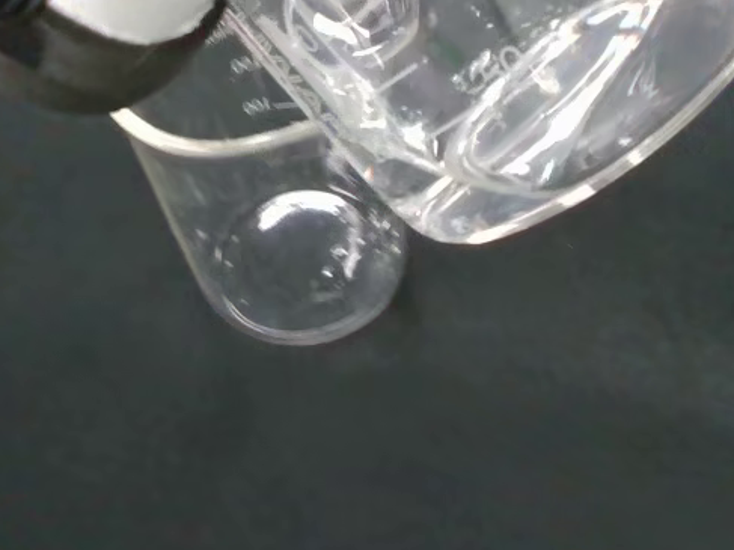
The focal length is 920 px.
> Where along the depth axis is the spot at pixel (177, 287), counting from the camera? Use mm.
285 millimeters
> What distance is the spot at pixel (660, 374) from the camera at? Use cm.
25.8 centimeters
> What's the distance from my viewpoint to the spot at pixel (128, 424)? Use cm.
26.2 centimeters
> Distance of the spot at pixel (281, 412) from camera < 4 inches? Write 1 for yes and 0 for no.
0
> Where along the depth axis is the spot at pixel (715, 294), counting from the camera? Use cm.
27.0 centimeters
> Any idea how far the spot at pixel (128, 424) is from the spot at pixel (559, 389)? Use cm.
12.2 centimeters
